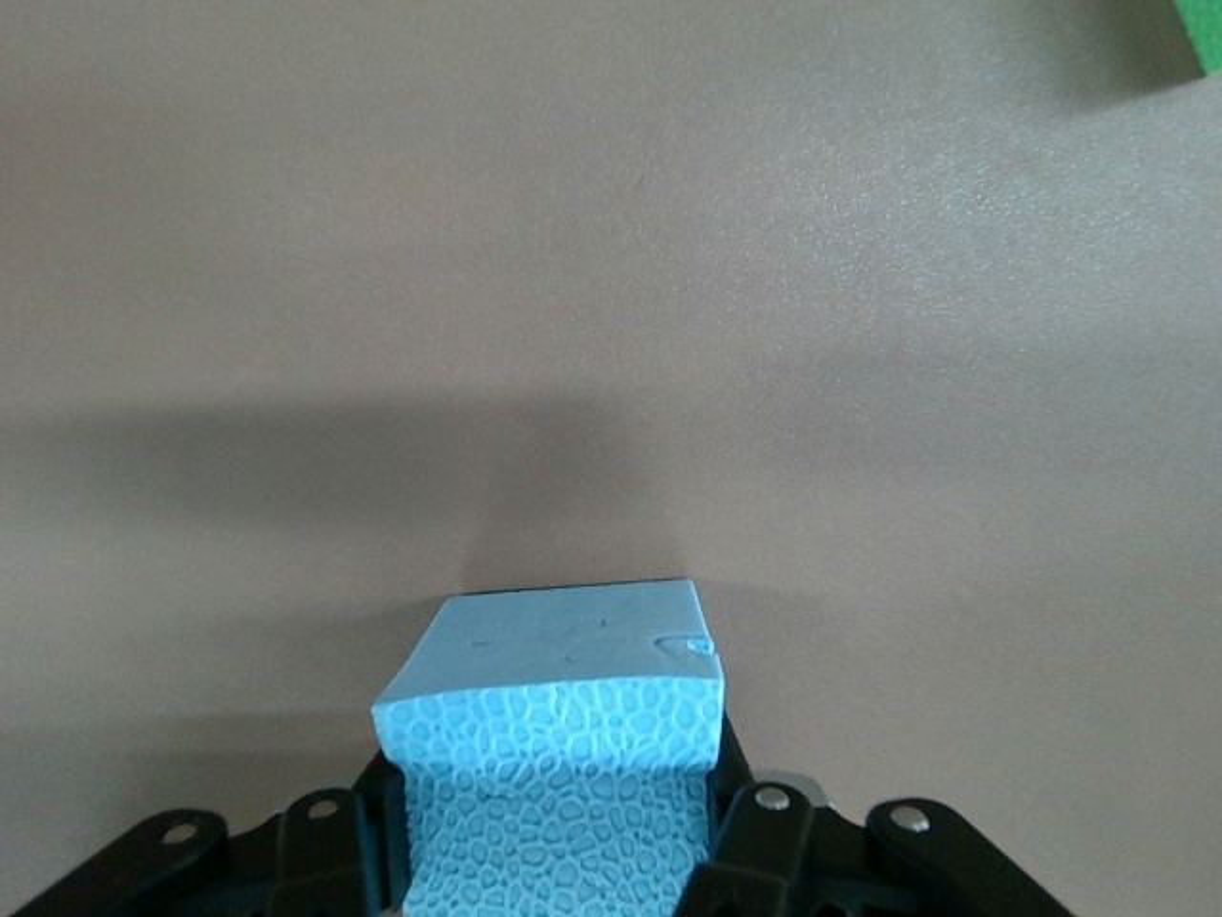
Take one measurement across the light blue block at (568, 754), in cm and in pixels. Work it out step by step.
Physical size ≈ 5.4 cm
Edges: (399, 766), (717, 744)
Size in pixels = sqrt((717 - 399)^2 + (766 - 744)^2) = 319 px
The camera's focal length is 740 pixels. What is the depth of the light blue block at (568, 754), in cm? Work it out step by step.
Depth = focal length * physical size / size in pixels = 740 * 5.4 / 319 = 12.5 cm
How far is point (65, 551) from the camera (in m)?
0.188
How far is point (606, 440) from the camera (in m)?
0.175
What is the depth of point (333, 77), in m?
0.164
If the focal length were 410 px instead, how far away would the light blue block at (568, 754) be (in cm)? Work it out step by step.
Depth = focal length * physical size / size in pixels = 410 * 5.4 / 319 = 6.9 cm
